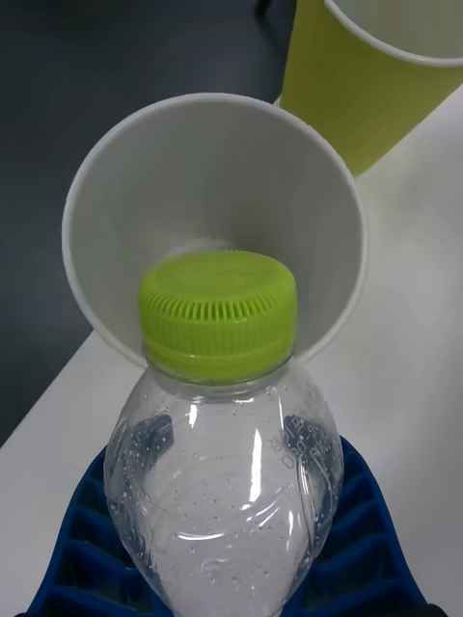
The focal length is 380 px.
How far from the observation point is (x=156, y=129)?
0.925 ft

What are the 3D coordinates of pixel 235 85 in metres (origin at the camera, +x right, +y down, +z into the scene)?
(0.021, -0.790, 1.320)

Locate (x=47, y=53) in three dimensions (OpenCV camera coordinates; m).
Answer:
(-0.642, -0.906, 1.323)

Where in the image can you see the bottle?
(228, 482)

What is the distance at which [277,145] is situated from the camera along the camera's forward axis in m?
0.296

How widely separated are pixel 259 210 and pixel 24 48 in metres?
1.460

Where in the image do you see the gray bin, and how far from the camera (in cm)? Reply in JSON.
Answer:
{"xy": [212, 194], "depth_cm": 37.6}

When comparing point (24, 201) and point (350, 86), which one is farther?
point (24, 201)

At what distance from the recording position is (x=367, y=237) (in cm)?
26.0

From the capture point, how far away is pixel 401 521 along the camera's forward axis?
0.455 metres

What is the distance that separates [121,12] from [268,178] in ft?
4.852

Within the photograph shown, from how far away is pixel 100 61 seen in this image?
1324 mm

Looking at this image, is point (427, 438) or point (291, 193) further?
point (427, 438)

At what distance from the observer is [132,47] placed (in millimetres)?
1338

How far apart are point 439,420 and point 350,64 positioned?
1.376ft

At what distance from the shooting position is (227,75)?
1325mm

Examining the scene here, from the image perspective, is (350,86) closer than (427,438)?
Yes

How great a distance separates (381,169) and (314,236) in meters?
0.289

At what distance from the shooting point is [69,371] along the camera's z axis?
17.37 inches
